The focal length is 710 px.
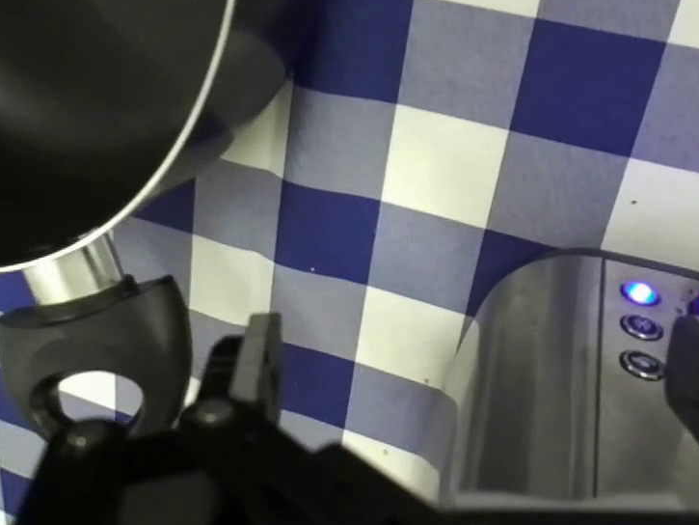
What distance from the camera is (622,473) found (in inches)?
6.31

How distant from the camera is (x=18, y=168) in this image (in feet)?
1.008

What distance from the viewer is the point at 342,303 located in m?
0.313

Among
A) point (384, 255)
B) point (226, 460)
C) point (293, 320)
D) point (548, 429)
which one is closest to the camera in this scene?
point (226, 460)

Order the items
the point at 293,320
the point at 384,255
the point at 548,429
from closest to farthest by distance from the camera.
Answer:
the point at 548,429 < the point at 384,255 < the point at 293,320

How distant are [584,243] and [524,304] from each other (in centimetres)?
5.1

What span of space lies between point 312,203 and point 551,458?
0.161 m

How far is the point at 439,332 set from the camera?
0.303 metres

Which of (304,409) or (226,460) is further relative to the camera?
(304,409)

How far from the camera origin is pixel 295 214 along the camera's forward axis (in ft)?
0.992

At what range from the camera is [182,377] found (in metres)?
0.228

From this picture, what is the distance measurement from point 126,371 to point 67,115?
0.147 m

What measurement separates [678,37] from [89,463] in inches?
8.55

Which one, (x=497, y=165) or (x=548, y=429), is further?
(x=497, y=165)

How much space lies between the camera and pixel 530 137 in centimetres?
25.7

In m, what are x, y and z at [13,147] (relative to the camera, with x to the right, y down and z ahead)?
(-0.152, -0.052, 0.316)

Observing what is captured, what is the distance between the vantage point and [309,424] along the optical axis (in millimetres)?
349

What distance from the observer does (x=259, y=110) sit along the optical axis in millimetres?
238

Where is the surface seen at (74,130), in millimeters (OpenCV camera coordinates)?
(-122, -59, 313)

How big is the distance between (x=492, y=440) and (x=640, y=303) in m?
0.072

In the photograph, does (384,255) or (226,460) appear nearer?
(226,460)

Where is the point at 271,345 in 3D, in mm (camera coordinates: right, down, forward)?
(-16, 17, 143)

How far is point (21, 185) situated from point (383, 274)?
0.157 metres
